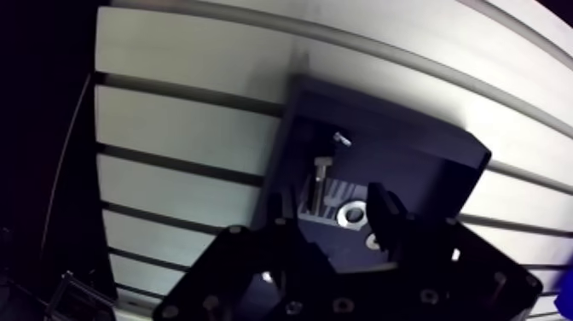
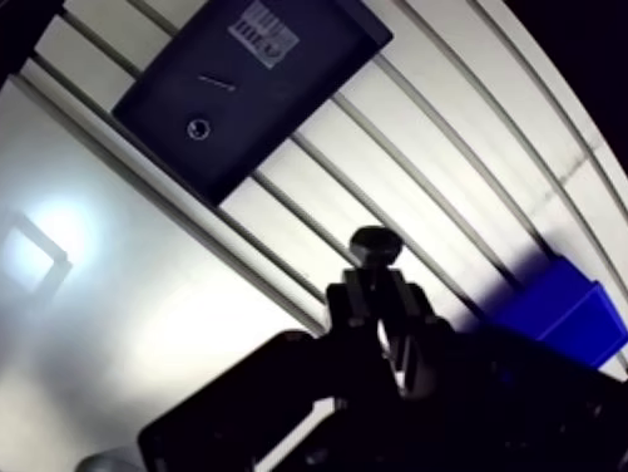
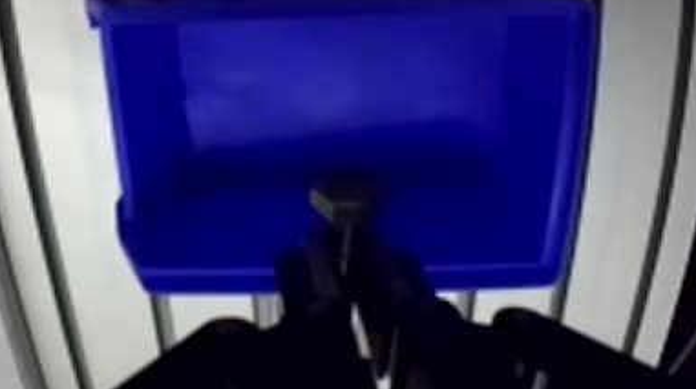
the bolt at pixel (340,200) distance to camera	17 cm
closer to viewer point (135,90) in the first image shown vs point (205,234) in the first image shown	point (135,90) in the first image shown
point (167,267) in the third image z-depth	24 cm
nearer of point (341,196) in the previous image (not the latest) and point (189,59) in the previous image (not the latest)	point (189,59) in the previous image (not the latest)
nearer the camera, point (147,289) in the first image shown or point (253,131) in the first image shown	point (253,131) in the first image shown
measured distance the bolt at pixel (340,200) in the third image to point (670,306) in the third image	27 cm
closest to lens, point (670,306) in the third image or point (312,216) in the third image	point (312,216) in the third image
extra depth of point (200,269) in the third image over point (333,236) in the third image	7 cm
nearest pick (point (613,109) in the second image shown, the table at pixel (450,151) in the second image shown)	the table at pixel (450,151) in the second image shown
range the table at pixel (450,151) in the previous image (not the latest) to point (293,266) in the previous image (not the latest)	18 cm
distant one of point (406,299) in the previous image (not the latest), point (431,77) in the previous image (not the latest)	point (431,77) in the previous image (not the latest)
